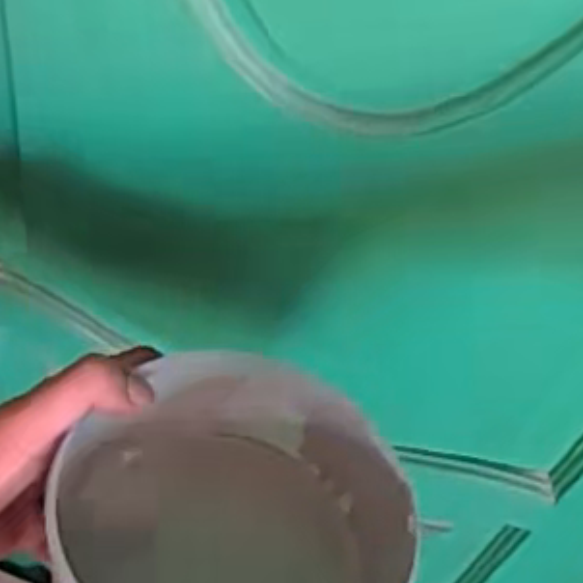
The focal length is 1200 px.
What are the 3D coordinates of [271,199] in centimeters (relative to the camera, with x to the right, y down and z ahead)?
(-0.9, -4.1, 54.7)

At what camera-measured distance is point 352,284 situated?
1.915 feet

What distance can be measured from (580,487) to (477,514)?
7.9 centimetres

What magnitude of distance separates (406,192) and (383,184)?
1.0 cm

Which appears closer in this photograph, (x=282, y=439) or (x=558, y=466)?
(x=282, y=439)

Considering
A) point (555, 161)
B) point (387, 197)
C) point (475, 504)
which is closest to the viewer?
point (555, 161)

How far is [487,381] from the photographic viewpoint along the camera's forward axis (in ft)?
2.031

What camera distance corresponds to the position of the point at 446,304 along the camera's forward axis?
1.872 ft

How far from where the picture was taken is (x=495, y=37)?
16.82 inches

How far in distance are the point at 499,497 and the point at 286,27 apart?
354mm

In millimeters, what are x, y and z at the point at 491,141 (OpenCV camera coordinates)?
(76, -57, 472)

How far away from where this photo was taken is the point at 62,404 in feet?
1.474

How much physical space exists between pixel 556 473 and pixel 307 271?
0.616 ft

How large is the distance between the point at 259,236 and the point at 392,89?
0.134 m

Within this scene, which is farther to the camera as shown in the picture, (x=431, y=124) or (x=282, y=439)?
(x=282, y=439)

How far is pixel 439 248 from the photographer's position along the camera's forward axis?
21.09 inches

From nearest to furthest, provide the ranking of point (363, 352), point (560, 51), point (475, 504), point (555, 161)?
point (560, 51), point (555, 161), point (363, 352), point (475, 504)

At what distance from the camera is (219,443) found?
584 millimetres

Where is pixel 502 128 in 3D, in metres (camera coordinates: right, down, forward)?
(0.079, -0.061, 0.464)

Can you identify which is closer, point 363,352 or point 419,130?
point 419,130

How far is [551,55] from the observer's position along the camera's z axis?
16.81 inches

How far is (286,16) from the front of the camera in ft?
1.467

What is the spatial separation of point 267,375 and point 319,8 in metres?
0.148
